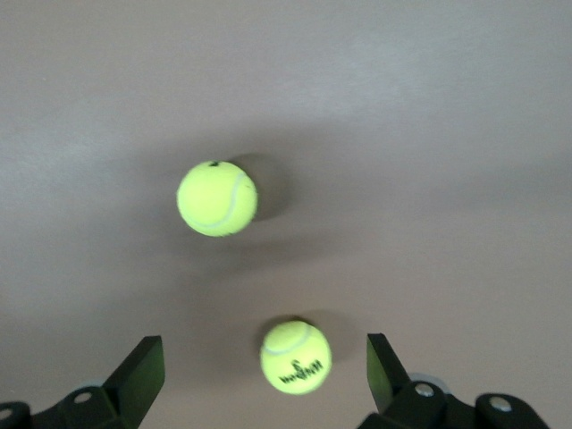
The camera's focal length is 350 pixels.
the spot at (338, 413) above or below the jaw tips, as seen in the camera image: below
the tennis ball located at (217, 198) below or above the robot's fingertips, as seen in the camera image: above
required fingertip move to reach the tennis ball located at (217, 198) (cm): 4.6 left, 5.9 up, 13.1 forward
